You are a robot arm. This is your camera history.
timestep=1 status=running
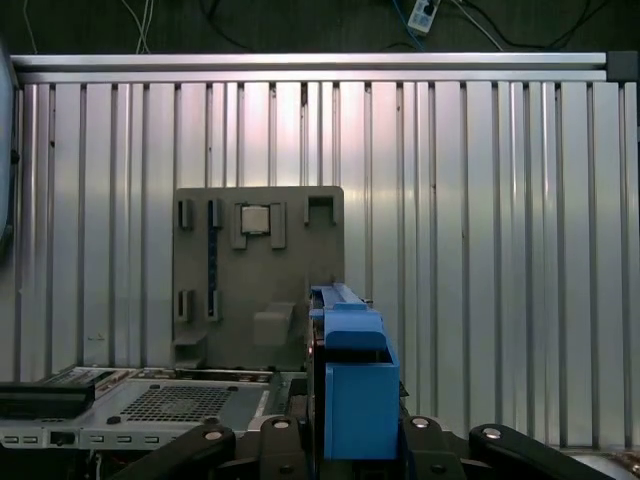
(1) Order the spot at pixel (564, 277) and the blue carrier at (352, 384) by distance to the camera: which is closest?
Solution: The blue carrier at (352, 384).
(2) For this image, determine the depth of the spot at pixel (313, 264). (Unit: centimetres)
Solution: 48.3 cm.
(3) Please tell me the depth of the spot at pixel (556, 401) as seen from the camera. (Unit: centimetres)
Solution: 48.4 cm.
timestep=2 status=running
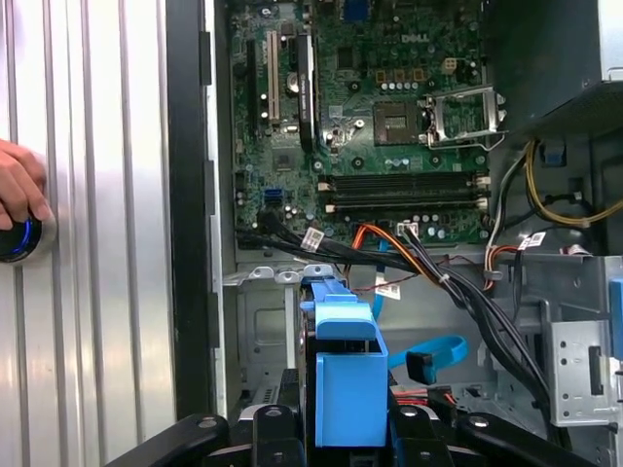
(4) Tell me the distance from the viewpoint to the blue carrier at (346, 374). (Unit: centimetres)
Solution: 10.9 cm.
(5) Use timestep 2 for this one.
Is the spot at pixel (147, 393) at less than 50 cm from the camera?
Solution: Yep.
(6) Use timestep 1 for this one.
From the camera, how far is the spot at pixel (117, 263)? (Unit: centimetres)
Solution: 49.2 cm.
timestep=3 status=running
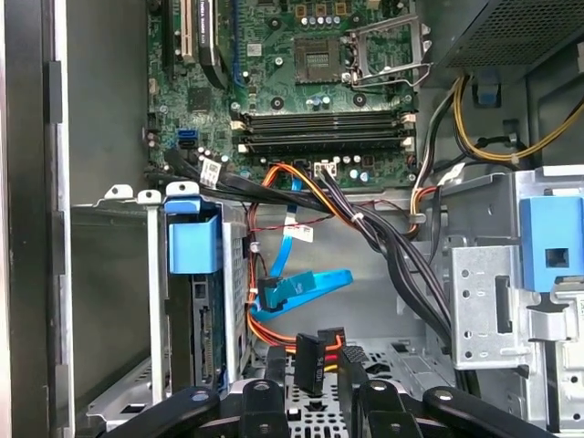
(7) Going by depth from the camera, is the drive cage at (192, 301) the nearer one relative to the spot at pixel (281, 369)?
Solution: Nope.
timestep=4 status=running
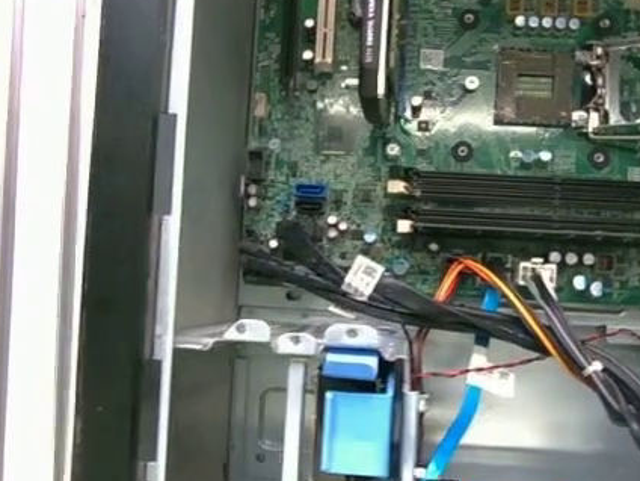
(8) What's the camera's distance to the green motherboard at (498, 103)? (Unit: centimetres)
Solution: 32.8 cm.
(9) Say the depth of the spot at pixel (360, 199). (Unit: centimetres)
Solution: 33.4 cm.
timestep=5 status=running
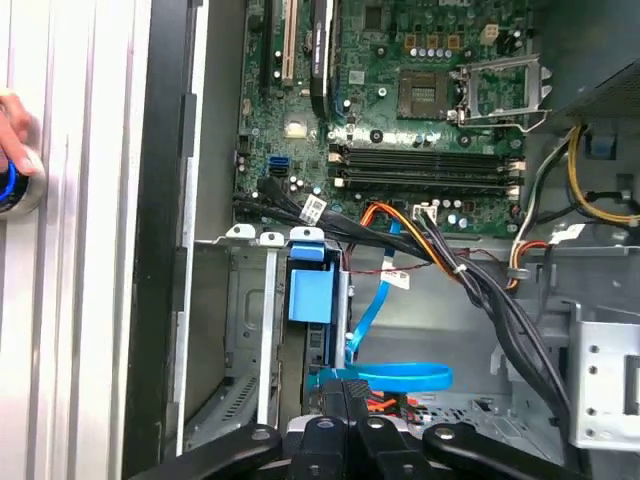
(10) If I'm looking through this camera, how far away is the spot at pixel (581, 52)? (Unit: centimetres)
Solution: 27.0 cm.
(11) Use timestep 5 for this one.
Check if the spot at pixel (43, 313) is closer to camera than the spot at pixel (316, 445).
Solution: Nope.
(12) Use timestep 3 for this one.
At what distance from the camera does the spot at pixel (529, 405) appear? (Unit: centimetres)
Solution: 17.9 cm.
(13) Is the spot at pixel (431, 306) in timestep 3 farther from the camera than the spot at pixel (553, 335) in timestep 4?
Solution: Nope.
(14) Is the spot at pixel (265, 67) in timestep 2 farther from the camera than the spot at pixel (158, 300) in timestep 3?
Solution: Yep.
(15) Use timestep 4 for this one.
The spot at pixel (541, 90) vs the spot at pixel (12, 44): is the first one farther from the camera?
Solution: Nope.
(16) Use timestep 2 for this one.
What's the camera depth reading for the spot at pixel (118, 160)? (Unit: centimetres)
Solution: 39.6 cm.
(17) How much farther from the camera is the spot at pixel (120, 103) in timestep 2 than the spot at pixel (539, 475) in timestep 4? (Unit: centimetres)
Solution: 7.1 cm.
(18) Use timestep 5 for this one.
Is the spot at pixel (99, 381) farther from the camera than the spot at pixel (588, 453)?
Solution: Yep.
